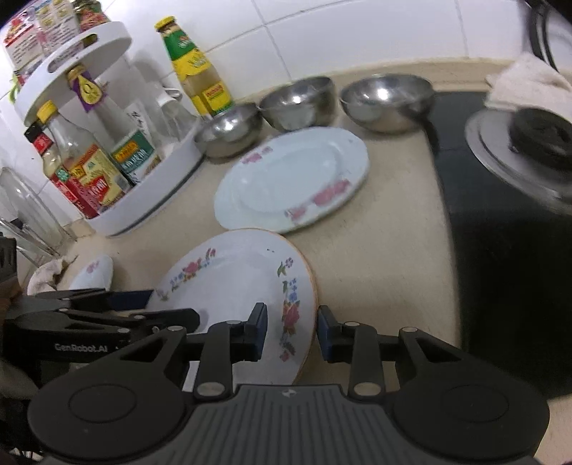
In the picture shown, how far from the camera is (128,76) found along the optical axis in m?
0.298

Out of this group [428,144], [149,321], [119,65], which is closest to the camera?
[149,321]

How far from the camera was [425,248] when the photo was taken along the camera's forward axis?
0.179 m

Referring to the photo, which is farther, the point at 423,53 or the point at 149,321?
the point at 423,53

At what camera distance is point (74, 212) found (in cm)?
46.7

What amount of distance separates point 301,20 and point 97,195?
1.422 feet

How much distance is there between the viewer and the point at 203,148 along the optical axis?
0.369 metres

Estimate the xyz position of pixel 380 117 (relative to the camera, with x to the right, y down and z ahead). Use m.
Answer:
(0.099, -0.138, 0.249)

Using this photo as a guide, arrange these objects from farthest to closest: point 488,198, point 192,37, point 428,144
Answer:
point 192,37 > point 428,144 > point 488,198

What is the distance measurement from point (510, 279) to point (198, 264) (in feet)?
0.771

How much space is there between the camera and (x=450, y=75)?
312mm

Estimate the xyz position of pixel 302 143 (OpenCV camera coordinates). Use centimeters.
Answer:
(1.9, -12.9, 31.5)

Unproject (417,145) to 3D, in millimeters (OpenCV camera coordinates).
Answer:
(143, -111, 252)

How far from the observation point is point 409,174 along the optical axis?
0.754 feet

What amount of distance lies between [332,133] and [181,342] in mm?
288

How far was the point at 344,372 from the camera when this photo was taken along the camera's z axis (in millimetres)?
144

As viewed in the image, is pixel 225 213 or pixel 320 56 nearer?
pixel 225 213

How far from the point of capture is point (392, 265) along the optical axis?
0.596 feet

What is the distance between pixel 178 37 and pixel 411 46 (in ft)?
1.278

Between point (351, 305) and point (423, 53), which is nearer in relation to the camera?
point (351, 305)

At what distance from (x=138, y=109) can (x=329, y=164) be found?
0.342 metres

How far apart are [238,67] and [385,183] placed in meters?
0.384

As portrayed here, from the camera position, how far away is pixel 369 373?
63 mm
